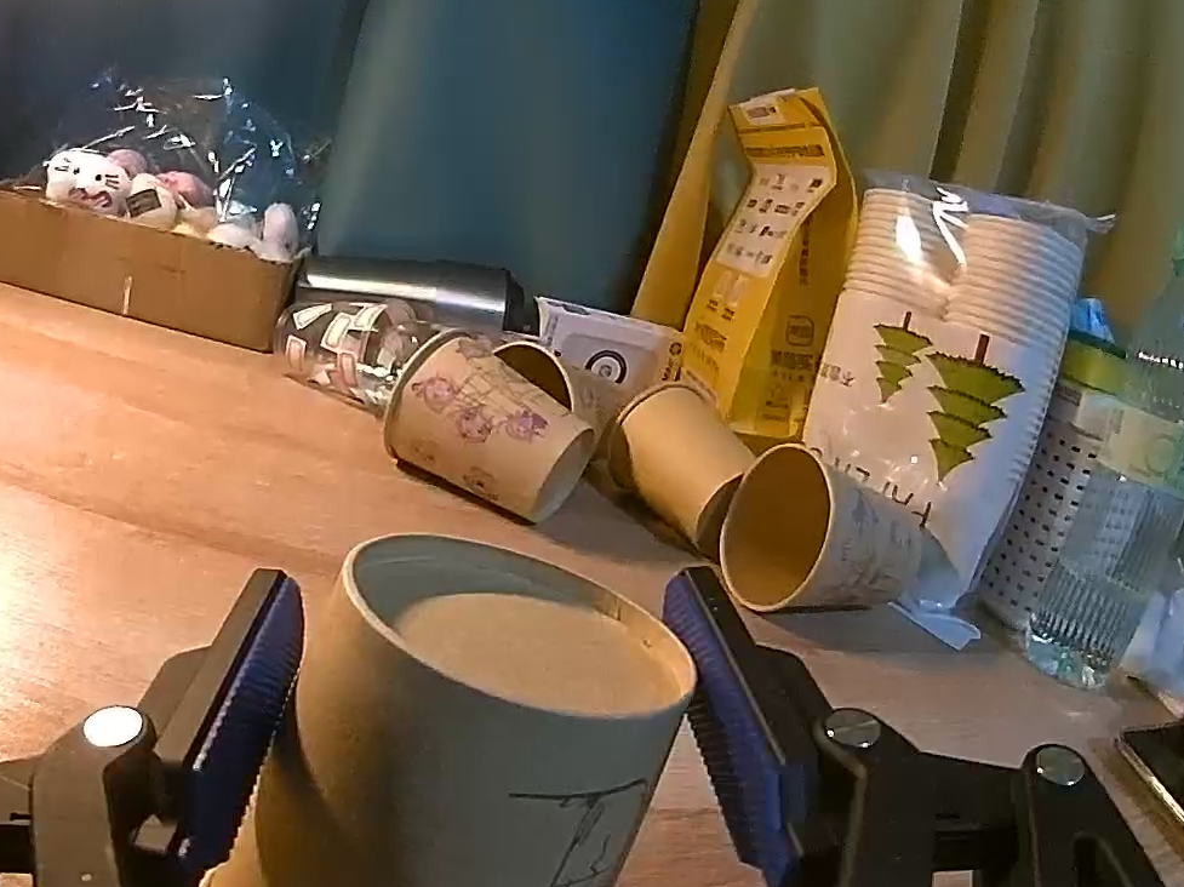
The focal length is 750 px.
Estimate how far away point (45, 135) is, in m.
0.523
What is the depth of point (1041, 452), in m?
0.332
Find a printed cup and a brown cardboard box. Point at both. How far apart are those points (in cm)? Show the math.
Printed cup: pixel (464, 419), depth ≈ 34.1 cm
Brown cardboard box: pixel (120, 267), depth ≈ 47.6 cm
Offset in the image plane ≈ 26.6 cm
Depth offset = 47.6 - 34.1 = 13.5 cm
Total distance = √(offset in the image plane² + depth offset²) = √(26.6² + 13.5²) = 29.8 cm
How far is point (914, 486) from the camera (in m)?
0.338
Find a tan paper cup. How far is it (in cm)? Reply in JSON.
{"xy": [807, 541], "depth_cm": 30.7}
